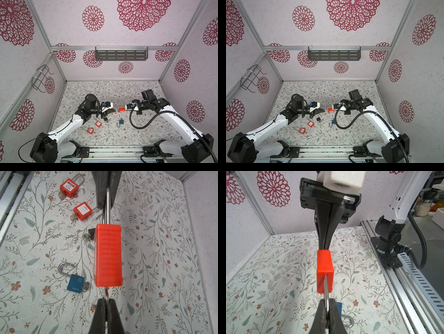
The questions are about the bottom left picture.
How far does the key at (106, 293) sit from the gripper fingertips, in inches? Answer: 0.5
